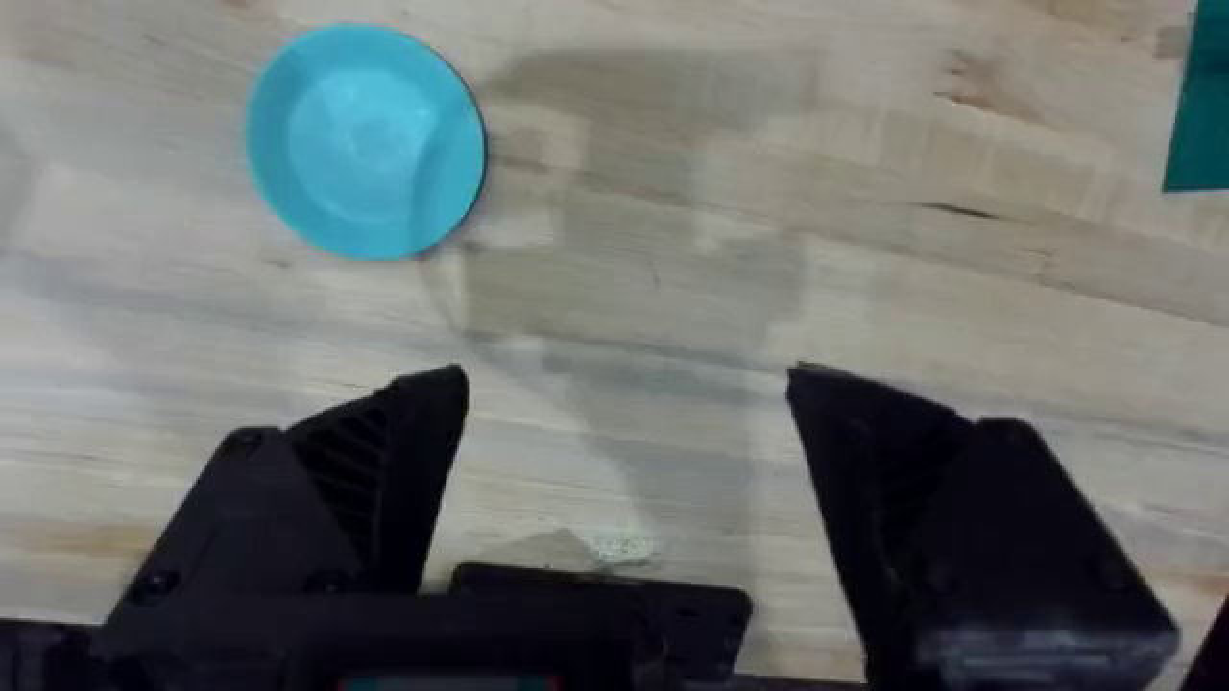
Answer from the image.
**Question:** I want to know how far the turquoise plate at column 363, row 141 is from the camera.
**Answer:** ~356 mm

